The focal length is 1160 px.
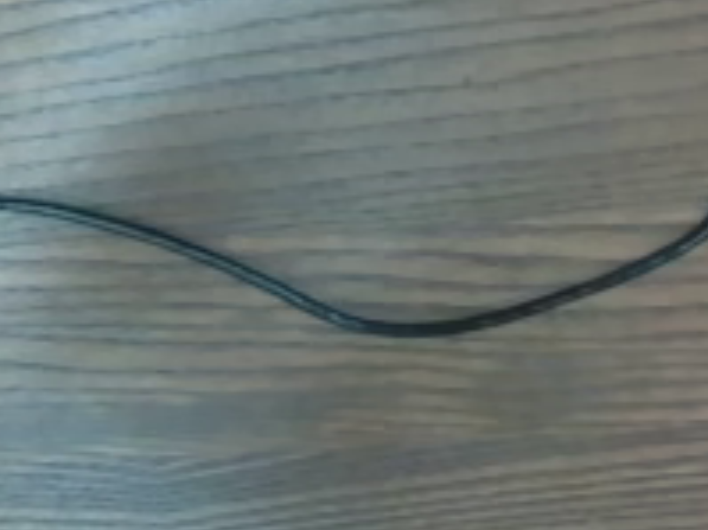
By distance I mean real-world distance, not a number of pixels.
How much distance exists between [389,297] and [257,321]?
1.74 inches

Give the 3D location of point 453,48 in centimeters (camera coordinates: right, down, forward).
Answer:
(3.1, -7.1, 38.6)

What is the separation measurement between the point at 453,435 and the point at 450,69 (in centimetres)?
12.2

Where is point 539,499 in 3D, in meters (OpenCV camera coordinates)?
(0.059, 0.078, 0.409)

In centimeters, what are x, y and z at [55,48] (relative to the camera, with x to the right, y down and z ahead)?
(-9.8, -7.1, 36.5)

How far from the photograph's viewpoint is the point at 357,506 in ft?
1.311

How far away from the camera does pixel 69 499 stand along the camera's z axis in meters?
0.384

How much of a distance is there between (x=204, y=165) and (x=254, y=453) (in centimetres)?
9.8

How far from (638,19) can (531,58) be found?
1.46 inches

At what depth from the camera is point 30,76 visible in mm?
365

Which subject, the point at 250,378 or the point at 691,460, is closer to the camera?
the point at 250,378

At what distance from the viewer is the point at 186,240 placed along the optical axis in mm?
380

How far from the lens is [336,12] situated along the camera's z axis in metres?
0.378

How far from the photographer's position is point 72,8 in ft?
1.196

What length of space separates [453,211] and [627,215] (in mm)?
57

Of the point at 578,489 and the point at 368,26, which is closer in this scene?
the point at 368,26

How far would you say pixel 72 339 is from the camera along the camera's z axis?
14.86 inches

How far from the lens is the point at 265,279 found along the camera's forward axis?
1.260ft

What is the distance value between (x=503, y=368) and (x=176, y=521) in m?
0.121

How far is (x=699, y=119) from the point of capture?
40.2 centimetres
